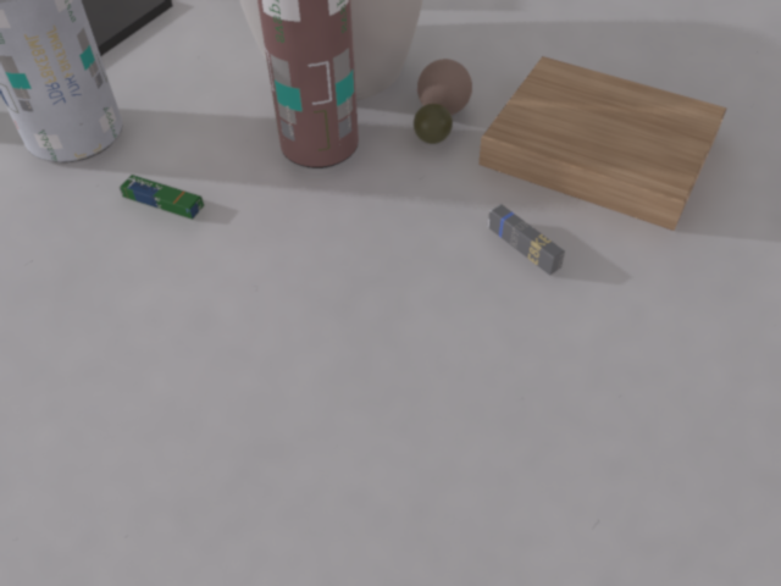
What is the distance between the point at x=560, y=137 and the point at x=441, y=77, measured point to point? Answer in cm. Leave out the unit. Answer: 9.1
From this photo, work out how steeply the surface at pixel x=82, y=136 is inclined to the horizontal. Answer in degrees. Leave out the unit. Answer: 90
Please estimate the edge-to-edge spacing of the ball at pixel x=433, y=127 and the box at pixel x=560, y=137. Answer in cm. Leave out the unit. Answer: 2.6
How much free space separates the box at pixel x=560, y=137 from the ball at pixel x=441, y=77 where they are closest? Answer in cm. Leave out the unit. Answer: 2.8
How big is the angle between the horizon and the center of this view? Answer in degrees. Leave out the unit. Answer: 50
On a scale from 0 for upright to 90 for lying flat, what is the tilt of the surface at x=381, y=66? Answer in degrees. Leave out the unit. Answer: 15
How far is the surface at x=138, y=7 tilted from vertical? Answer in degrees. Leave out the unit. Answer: 90
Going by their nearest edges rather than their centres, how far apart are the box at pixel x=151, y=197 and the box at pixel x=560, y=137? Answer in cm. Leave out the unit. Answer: 18.0
